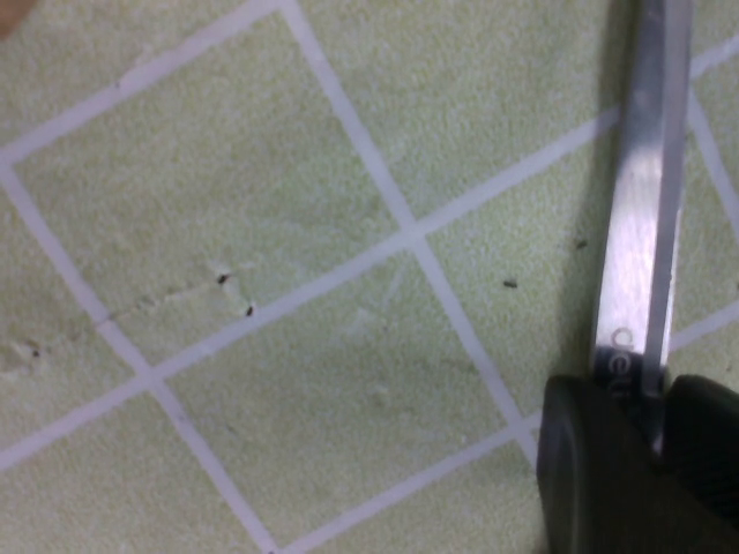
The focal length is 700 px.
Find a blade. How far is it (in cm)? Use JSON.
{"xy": [635, 302], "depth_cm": 11.5}
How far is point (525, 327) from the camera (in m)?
0.12
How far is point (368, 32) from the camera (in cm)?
10.6
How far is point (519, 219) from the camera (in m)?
0.11
